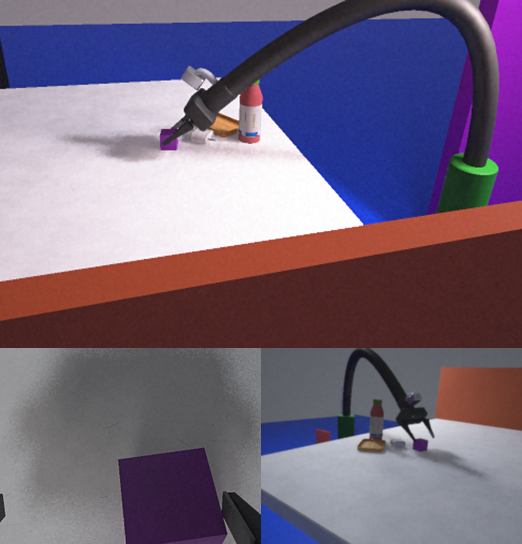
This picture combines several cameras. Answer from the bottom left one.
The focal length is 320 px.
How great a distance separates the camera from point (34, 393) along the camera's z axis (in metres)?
0.184

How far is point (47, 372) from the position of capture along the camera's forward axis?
0.631 ft

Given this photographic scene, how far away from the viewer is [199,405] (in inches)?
6.68

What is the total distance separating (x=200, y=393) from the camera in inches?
6.85

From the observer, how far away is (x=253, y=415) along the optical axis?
163 mm

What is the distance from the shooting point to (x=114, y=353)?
7.72 inches
